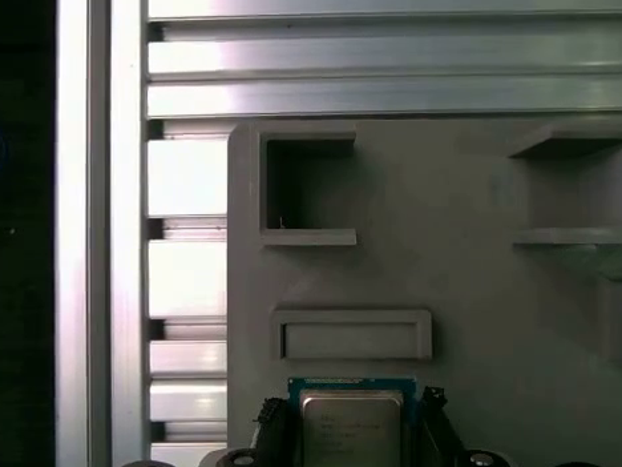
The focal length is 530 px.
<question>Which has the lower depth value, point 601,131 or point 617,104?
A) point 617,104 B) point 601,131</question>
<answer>B</answer>
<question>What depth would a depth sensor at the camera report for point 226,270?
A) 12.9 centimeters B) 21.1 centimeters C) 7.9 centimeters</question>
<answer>B</answer>
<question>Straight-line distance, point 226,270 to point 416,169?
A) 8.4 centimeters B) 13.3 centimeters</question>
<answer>A</answer>
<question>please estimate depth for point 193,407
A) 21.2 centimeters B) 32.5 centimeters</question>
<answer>A</answer>
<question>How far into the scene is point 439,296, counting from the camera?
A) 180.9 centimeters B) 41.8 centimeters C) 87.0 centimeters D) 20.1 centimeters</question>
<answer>D</answer>
